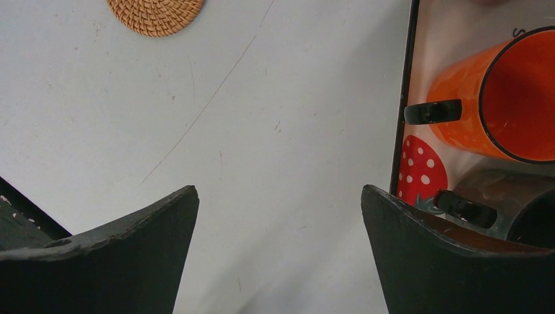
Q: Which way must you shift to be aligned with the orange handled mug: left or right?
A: Right
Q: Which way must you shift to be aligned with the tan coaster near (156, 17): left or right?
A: Left
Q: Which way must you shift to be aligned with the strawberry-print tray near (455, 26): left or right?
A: Right
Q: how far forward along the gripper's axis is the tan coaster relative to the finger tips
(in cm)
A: About 18.9 centimetres
